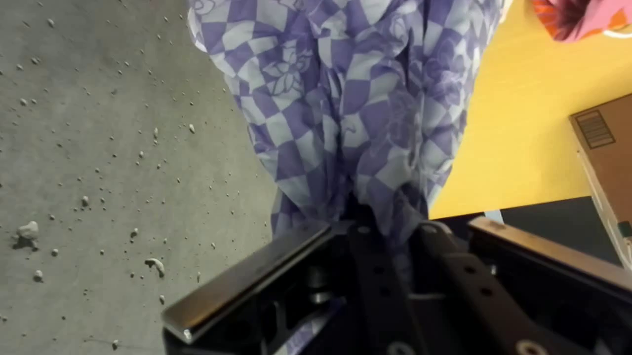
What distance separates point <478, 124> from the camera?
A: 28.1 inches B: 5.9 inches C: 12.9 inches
A

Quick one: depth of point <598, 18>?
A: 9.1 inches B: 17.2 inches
B

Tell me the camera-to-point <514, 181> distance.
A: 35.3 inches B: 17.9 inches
A

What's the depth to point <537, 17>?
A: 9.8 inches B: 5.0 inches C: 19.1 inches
C

